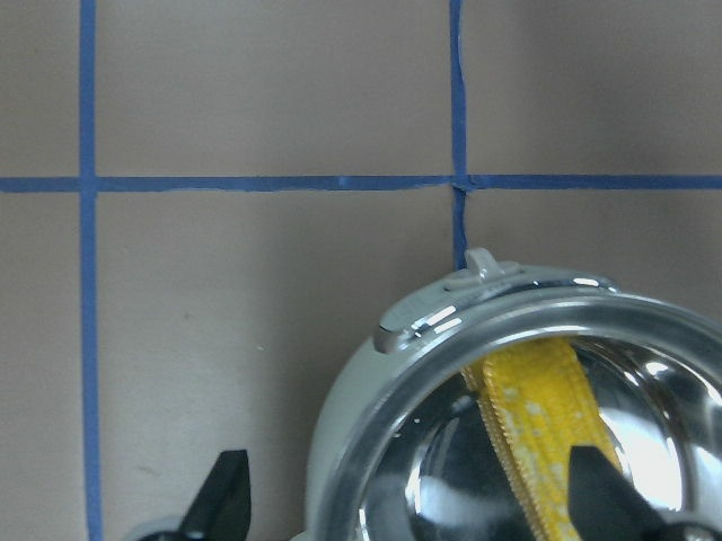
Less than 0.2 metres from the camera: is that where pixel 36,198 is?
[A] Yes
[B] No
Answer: B
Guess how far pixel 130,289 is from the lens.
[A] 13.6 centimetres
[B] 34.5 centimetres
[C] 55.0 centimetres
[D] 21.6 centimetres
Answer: B
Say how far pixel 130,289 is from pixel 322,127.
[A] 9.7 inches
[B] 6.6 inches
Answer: B
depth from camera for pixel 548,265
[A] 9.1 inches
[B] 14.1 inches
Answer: B
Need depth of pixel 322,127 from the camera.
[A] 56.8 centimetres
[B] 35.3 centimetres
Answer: B
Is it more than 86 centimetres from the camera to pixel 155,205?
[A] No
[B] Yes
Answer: A
